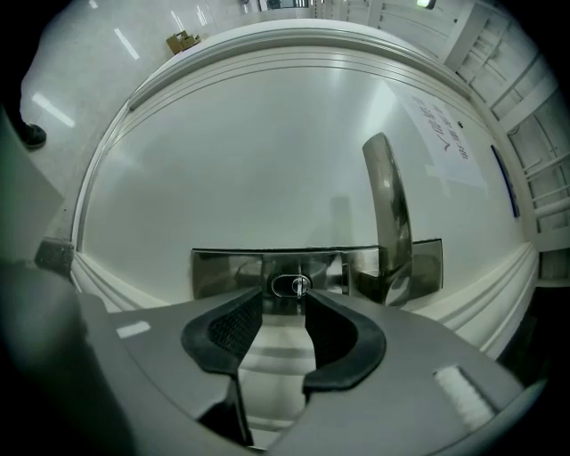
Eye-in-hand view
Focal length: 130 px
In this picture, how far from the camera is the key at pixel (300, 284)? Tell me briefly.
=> Somewhere near 12.6 cm.
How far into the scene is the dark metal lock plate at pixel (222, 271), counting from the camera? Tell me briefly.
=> Looks like 13.7 cm.
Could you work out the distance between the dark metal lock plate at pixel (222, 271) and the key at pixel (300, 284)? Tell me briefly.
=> My estimate is 8.6 cm.
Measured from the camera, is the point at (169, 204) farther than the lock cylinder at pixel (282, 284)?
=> Yes
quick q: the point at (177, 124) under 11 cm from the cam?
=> No
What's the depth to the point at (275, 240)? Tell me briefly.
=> About 14.4 cm from the camera.
